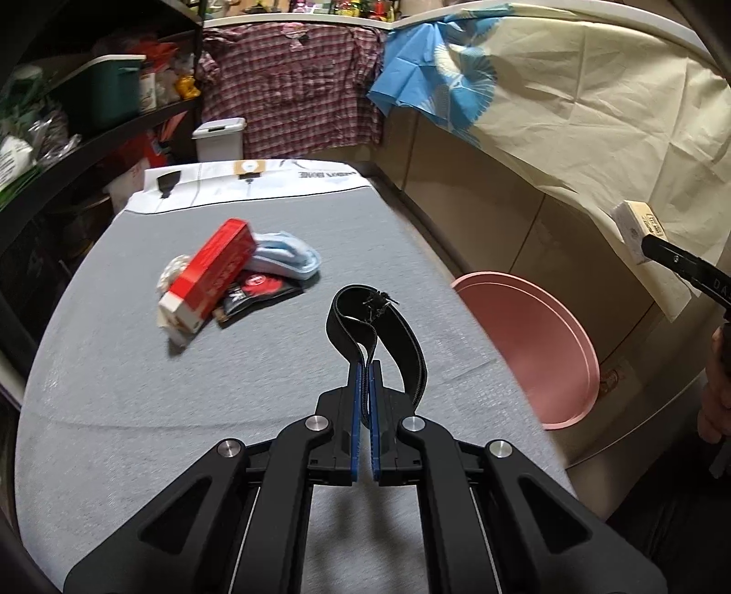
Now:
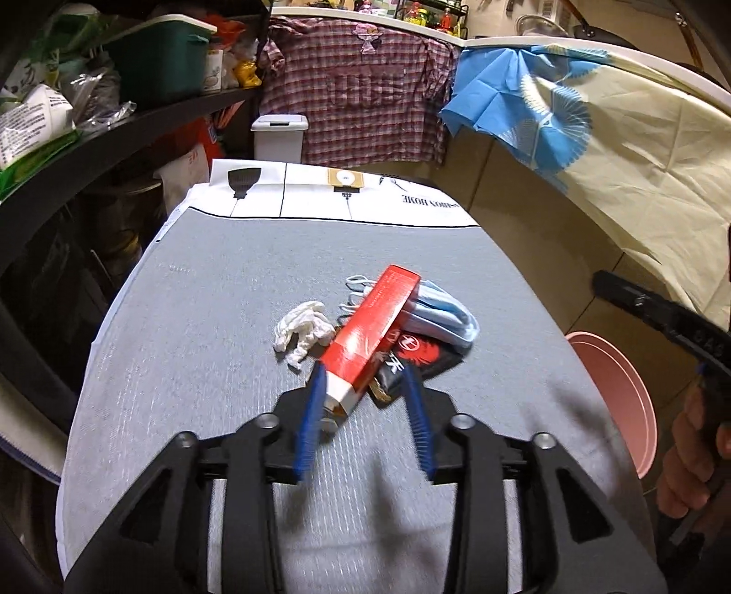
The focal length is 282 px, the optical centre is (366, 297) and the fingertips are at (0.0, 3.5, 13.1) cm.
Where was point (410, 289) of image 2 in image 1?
[236, 232]
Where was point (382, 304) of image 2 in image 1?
[214, 245]
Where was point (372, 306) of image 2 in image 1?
[208, 247]
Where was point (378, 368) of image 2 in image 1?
[221, 297]
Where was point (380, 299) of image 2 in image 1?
[214, 242]
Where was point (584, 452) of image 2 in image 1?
[445, 378]
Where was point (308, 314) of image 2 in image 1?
[177, 264]
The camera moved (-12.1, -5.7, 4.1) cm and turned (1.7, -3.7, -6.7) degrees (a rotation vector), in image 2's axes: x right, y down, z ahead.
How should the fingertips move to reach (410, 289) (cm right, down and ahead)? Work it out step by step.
Same point in image 1: (236, 232)
Lens distortion: too large to triangulate
Depth by eye ≈ 18.8 cm
Right of the camera = (x − centre x) × depth / focal length = (410 − 366) × 18.8 / 282 = 2.9 cm
Down from the camera = (y − centre y) × depth / focal length = (289 − 297) × 18.8 / 282 = -0.5 cm
Offset = (right, down, depth) − fingertips = (2.9, -0.5, 18.8) − (0.0, 3.5, 13.1) = (2.9, -4.0, 5.7) cm
Between the fingers? no
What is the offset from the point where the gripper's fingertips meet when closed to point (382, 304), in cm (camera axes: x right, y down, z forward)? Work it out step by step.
Same point in image 1: (214, 245)
Lens distortion: too large to triangulate
Depth by eye ≈ 18.2 cm
Right of the camera = (x − centre x) × depth / focal length = (382 − 366) × 18.2 / 282 = 1.0 cm
Down from the camera = (y − centre y) × depth / focal length = (304 − 297) × 18.2 / 282 = 0.5 cm
Offset = (right, down, depth) − fingertips = (1.0, 0.5, 18.2) − (0.0, 3.5, 13.1) = (1.0, -3.0, 5.1) cm
Between the fingers? no
